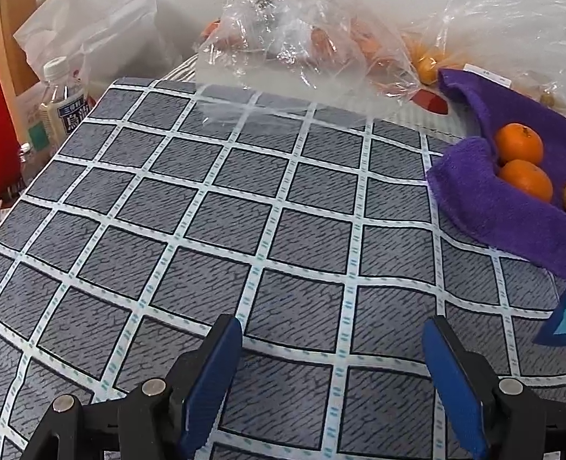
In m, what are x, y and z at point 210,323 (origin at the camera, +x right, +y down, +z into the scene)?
(-0.030, 0.037, 0.130)

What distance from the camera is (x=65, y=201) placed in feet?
0.553

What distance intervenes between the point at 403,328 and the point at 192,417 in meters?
0.094

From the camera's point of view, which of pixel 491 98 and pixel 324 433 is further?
pixel 491 98

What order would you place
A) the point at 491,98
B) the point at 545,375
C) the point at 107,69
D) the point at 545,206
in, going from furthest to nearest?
1. the point at 107,69
2. the point at 491,98
3. the point at 545,206
4. the point at 545,375

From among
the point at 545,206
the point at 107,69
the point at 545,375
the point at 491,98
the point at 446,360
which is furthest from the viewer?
the point at 107,69

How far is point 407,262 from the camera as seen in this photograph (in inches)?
5.93

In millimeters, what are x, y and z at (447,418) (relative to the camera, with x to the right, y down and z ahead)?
(60, 73, 102)

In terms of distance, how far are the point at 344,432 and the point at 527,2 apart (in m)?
0.448

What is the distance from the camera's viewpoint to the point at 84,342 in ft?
0.379

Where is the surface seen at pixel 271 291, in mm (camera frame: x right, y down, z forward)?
(-5, 26, 142)

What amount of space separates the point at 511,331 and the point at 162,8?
599 mm

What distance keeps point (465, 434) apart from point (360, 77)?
25.1 centimetres

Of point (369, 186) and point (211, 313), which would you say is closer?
point (211, 313)

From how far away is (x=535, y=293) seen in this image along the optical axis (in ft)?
0.469

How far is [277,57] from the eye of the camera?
248 mm

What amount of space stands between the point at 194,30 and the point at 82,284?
46.5 centimetres

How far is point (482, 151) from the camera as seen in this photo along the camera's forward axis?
0.542ft

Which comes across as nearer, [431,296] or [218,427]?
[218,427]

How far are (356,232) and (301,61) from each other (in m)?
0.164

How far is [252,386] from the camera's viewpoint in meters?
0.114

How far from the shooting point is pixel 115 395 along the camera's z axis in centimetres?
10.3

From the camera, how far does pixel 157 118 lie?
217 mm
